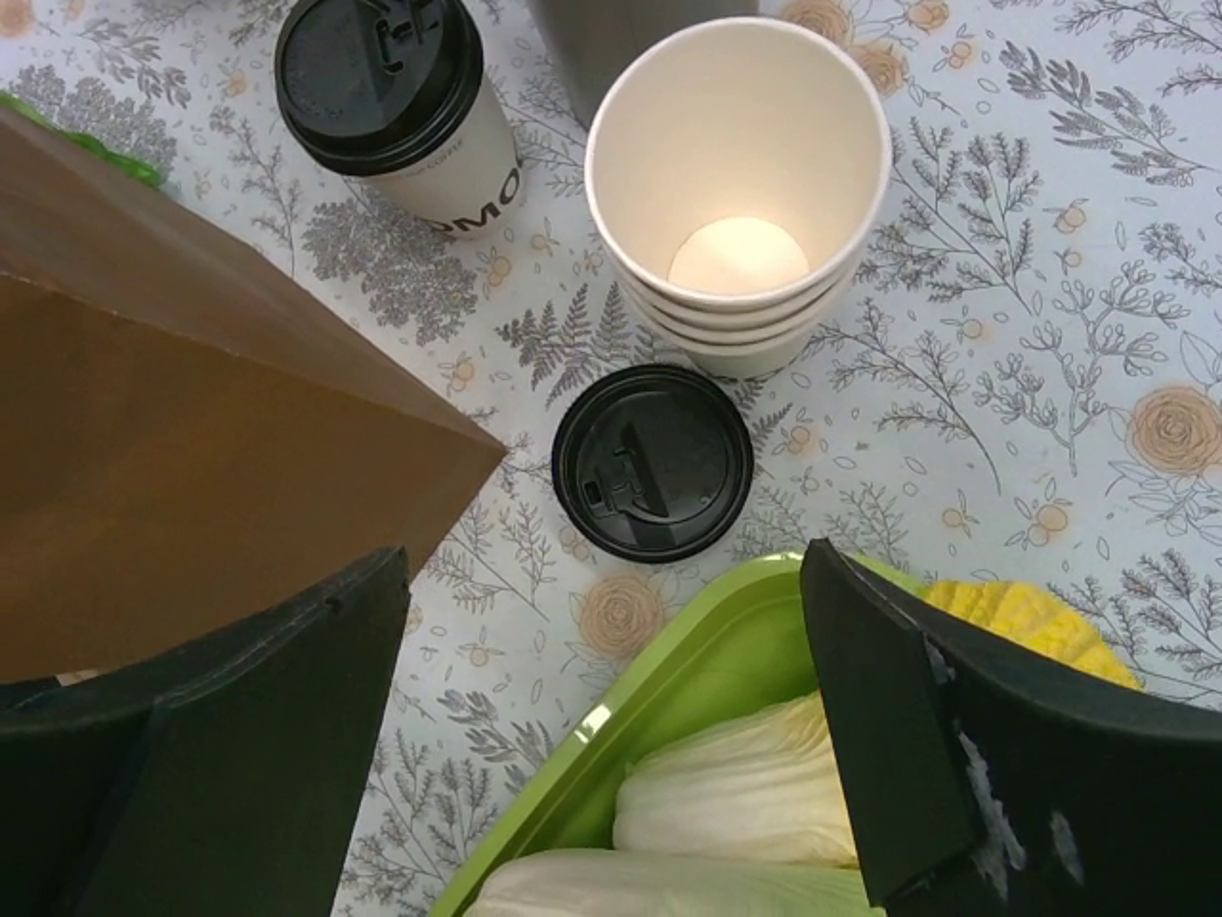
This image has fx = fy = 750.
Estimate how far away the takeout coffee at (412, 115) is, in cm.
31.5
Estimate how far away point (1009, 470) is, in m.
0.341
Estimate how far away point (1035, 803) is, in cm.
6.8
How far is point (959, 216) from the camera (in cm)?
35.8
